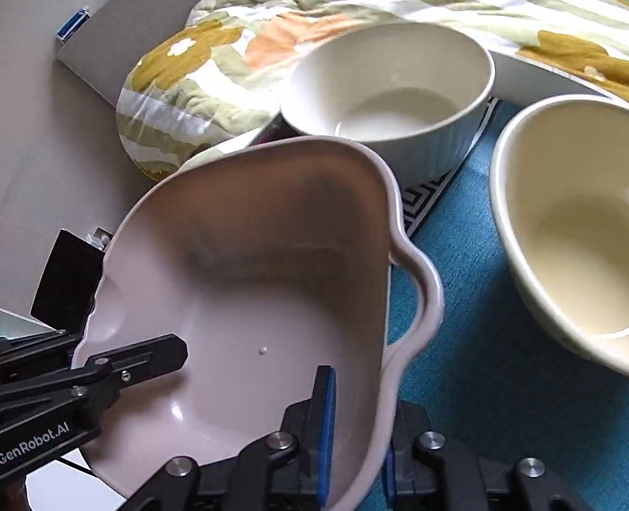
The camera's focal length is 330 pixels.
Question: Work out how far the spot near <388, 86> is from point <605, 336>.
Answer: 18.5 cm.

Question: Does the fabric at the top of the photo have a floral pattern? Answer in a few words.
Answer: Yes, it has flowers on it.

Question: Length of the straight line joining the cream bowl near <618, 251> and the blue tablecloth near <565, 438>?
Answer: 8.6 cm.

Question: At what distance from the camera does point <605, 336> appear?
Answer: 9.3 cm.

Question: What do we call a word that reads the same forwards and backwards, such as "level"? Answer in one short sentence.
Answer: It is called a palindrome.

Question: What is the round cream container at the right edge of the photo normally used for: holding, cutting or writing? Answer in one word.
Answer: Holding

Question: depth from camera for the cream bowl near <618, 251>
Answer: 9.9 cm.

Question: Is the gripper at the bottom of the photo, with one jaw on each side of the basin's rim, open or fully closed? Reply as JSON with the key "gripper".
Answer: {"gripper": "open"}

